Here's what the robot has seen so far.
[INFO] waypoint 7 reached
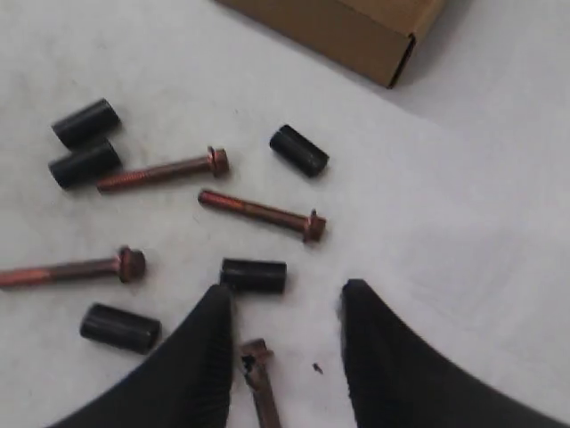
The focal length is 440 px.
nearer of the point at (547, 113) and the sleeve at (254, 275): sleeve at (254, 275)
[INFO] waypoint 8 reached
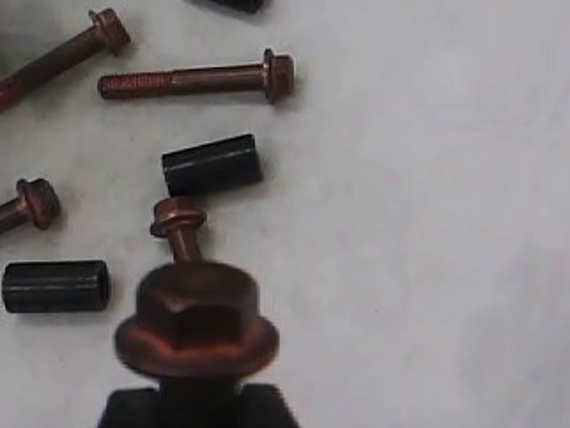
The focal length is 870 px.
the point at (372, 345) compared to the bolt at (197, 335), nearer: bolt at (197, 335)
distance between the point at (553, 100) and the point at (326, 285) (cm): 10.5
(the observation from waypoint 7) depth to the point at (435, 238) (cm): 24.8
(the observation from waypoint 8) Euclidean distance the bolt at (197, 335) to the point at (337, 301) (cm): 20.0
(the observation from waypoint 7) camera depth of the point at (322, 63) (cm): 28.3
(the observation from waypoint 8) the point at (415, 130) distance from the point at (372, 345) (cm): 8.0
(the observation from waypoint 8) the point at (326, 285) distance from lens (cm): 29.7
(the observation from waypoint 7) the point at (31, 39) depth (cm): 27.0
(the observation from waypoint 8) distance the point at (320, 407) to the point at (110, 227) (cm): 9.6
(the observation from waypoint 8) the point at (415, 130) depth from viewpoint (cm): 31.6
